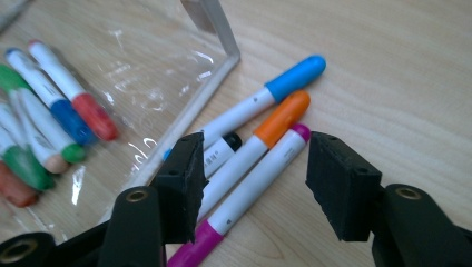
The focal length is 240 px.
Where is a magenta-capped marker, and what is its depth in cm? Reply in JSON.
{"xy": [249, 188], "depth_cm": 15.5}
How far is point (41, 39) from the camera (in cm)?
24.2
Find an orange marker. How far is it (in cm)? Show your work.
Position in the image: (273, 126)
Opposite edges: (242, 147), (256, 160)
Size in the image = √((256 − 242)² + (160 − 147)²) = 19 px
Physical size ≈ 1.3 cm
Distance from the camera = focal length × physical size / size in the image = 240 × 1.3 / 19 = 16.4 cm
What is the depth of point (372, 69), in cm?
18.0
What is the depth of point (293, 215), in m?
0.160
